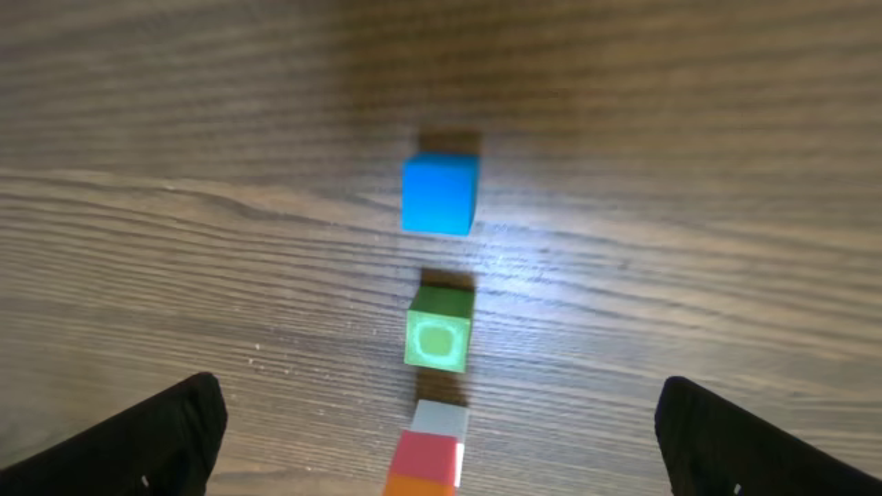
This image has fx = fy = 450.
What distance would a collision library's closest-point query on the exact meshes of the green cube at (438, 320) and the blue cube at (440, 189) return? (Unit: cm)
3.2 centimetres
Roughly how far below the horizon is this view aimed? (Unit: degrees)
70 degrees
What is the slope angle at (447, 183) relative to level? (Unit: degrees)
3 degrees
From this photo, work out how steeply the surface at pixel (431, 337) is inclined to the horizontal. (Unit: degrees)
3 degrees
